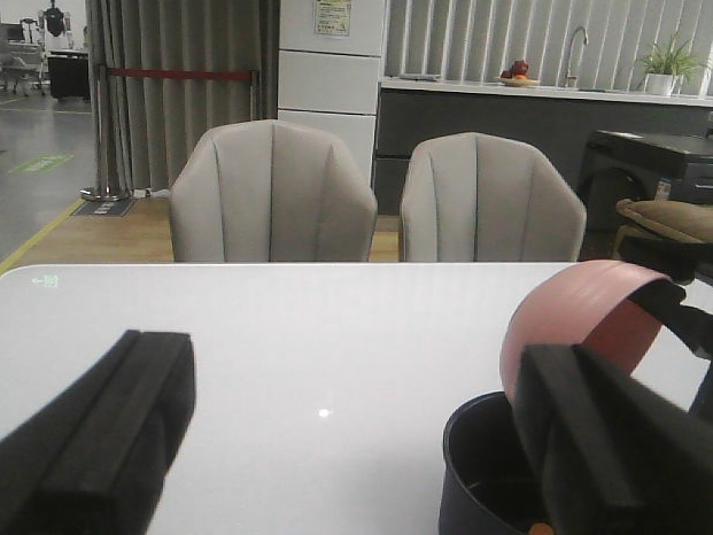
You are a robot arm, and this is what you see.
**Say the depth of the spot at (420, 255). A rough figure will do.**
It's about 1.4 m away.

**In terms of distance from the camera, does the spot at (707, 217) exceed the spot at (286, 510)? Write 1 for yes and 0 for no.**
1

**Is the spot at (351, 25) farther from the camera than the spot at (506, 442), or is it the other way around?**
The spot at (351, 25), I'd say.

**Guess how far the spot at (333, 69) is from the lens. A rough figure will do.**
Roughly 3.2 m.

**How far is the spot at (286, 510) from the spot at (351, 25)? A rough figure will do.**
Approximately 3.0 m.

